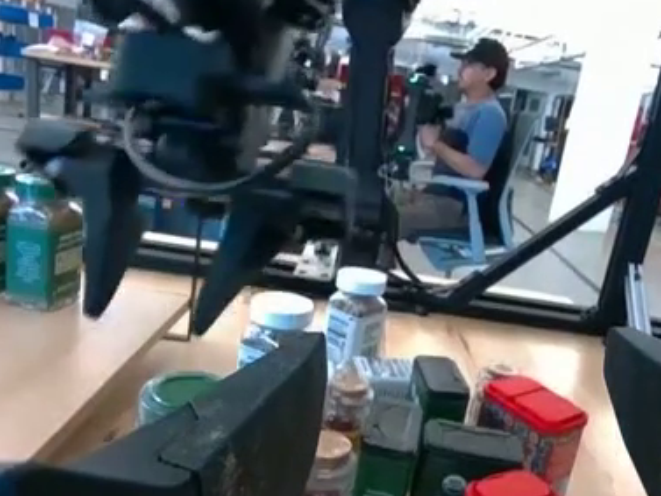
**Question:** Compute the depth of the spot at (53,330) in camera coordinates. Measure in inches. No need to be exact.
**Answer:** Depth: 19 inches.

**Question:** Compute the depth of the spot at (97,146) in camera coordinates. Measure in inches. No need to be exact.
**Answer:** Depth: 13 inches.

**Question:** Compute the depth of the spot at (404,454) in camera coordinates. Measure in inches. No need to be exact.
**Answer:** Depth: 12 inches.

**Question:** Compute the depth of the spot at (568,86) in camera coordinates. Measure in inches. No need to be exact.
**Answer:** Depth: 164 inches.

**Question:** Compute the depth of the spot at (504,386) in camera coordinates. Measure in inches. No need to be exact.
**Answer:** Depth: 15 inches.

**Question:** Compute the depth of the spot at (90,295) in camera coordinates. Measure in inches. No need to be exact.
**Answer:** Depth: 12 inches.

